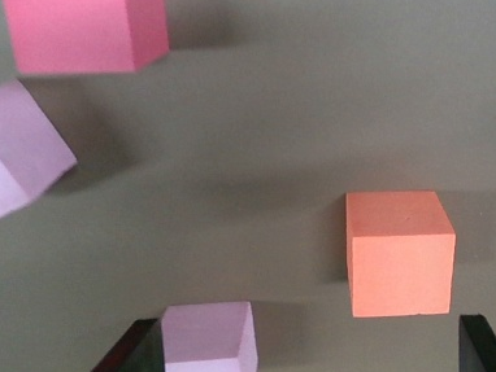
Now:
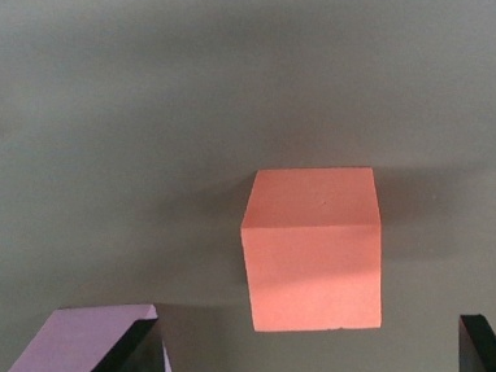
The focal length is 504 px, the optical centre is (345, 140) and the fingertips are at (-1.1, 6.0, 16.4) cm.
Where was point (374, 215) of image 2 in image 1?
[448, 227]
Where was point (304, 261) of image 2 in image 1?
[396, 262]
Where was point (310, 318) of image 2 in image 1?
[396, 306]
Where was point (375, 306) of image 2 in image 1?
[446, 296]
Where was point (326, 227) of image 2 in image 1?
[415, 236]
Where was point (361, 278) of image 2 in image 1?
[438, 274]
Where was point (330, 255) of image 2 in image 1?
[416, 257]
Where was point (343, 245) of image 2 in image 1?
[427, 249]
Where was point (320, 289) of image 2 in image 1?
[405, 284]
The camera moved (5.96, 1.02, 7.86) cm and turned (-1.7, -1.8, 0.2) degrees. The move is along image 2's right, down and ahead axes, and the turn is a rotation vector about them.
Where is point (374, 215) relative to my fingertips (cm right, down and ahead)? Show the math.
In image 1: (448, 227)
Lens distortion: small
Corrected for the turn = (448, 227) rotated by (1.7, 1.8, -0.2) degrees = (464, 212)
Shift in x = 464 − 374 = 90 px
Pixels from centre = 464 − 345 = 119 px
Depth = (focal length × move right − pixels from centre × move ahead) ÷ shift = (504 × 5.96 − 119 × 7.86) ÷ 90 = (3003.84 − 935.34) ÷ 90 = 2068.5 ÷ 90 = 23.0 cm
Right of the camera = (x − centre x) × depth ÷ focal length = (374 − 345) × 23.0 ÷ 504 = 1.3 cm
Down from the camera = (y − centre y) × depth ÷ focal length = (215 − 140) × 23.0 ÷ 504 = 3.4 cm
From the fingertips = (right, down, depth) − fingertips = (1.3, 3.4, 23.0) − (-1.1, 6.0, 16.4) = (2.4, -2.6, 6.6) cm
Would closing now pinch that exact spot? no
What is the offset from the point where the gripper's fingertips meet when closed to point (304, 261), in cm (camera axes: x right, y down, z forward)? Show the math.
In image 1: (396, 262)
Lens distortion: small
Corrected for the turn = (396, 262) rotated by (1.7, 1.8, -0.2) degrees = (412, 246)
Shift in x = 412 − 304 = 108 px
Pixels from centre = 412 − 345 = 67 px
Depth = (focal length × move right − pixels from centre × move ahead) ÷ shift = (504 × 5.96 − 67 × 7.86) ÷ 108 = (3003.84 − 526.62) ÷ 108 = 2477.22 ÷ 108 = 22.9 cm
Right of the camera = (x − centre x) × depth ÷ focal length = (304 − 345) × 22.9 ÷ 504 = -1.9 cm
Down from the camera = (y − centre y) × depth ÷ focal length = (261 − 140) × 22.9 ÷ 504 = 5.5 cm
From the fingertips = (right, down, depth) − fingertips = (-1.9, 5.5, 22.9) − (-1.1, 6.0, 16.4) = (-0.8, -0.5, 6.5) cm
Would closing now pinch that exact spot? no
